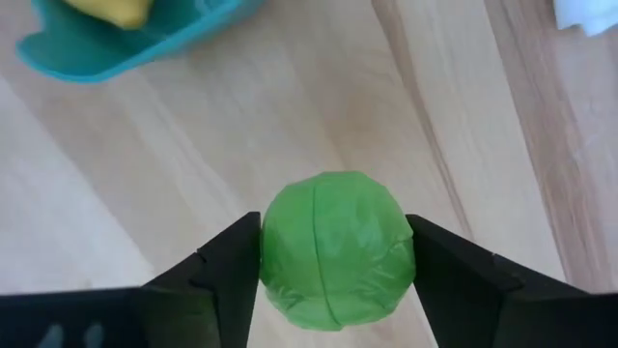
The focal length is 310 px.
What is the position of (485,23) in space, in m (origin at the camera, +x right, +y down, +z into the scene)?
(0.083, -0.074, 0.149)

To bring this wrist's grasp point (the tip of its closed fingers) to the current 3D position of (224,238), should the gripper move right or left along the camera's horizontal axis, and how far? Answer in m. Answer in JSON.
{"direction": "left", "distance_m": 0.033}

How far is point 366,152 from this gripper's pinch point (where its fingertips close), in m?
0.072

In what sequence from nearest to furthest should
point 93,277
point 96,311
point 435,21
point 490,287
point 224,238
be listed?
point 96,311 → point 490,287 → point 224,238 → point 435,21 → point 93,277

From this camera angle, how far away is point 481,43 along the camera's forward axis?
15.2 cm

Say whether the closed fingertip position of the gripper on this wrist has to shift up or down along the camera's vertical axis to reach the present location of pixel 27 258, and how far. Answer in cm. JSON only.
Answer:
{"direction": "down", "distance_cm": 3.4}

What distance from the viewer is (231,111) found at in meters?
0.166

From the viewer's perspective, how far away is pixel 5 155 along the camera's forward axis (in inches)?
7.05

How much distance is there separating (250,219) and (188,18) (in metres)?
0.112

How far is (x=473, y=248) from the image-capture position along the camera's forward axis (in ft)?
0.256

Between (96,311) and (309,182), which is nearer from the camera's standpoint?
(96,311)

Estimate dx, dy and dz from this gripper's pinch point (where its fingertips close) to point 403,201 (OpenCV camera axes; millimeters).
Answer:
(43, -5, 71)

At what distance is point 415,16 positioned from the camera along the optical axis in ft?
0.488

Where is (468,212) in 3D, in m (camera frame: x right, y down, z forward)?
(0.091, 0.020, 0.181)

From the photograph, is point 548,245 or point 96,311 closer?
point 96,311

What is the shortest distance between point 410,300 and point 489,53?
167 millimetres

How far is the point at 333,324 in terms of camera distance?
9.7 cm

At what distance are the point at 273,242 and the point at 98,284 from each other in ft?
0.586

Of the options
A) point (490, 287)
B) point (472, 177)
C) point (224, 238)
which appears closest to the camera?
point (490, 287)

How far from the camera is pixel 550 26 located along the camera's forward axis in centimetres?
14.8

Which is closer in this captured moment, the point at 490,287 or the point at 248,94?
the point at 490,287

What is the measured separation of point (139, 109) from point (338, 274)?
14.2 cm

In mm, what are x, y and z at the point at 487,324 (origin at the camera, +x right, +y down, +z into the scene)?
(36, 30, 64)

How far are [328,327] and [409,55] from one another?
129mm

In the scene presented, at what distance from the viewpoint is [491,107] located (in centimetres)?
16.1

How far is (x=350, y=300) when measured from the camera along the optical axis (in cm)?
9.3

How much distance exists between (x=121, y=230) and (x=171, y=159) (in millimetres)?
60
